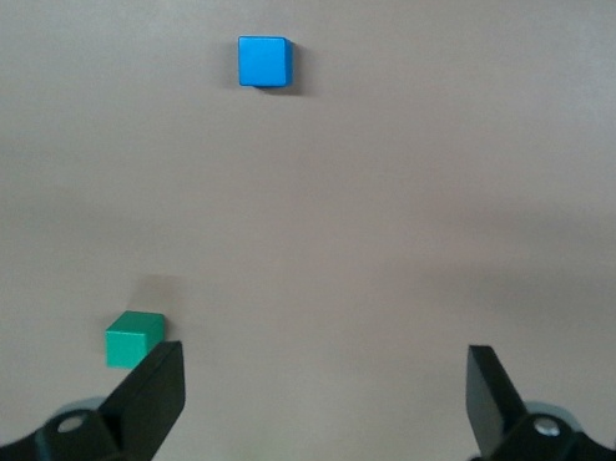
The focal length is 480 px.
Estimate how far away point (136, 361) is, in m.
0.571
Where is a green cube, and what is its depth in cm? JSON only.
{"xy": [135, 338], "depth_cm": 56.5}
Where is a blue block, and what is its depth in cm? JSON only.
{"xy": [263, 61], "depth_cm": 49.7}
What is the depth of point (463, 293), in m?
0.593
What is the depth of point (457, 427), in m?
0.631
